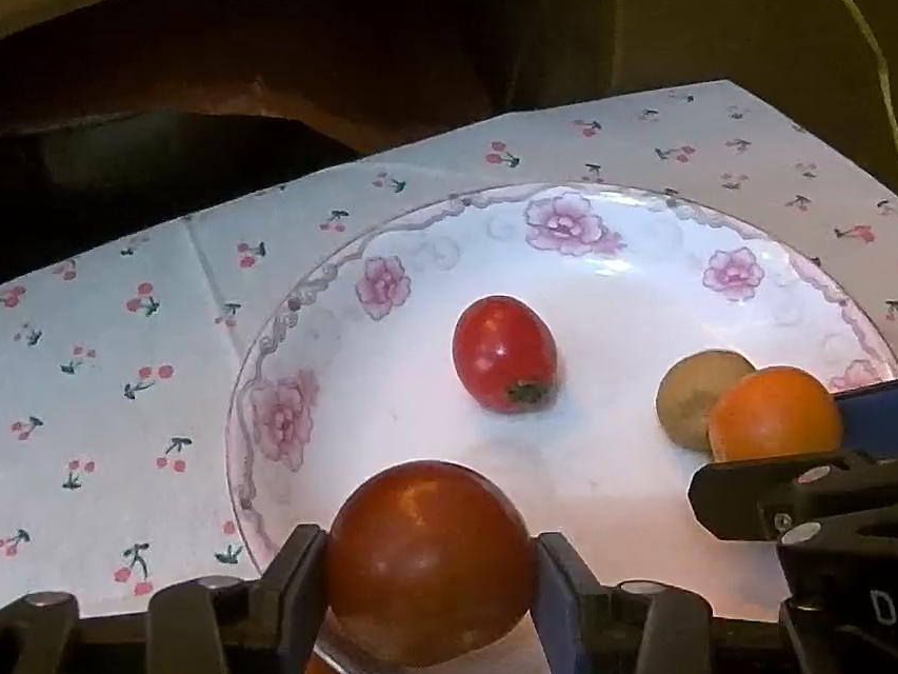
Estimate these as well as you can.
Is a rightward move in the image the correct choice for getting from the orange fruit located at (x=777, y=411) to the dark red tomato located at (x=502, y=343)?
no
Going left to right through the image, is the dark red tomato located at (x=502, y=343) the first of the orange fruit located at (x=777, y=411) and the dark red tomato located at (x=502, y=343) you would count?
yes
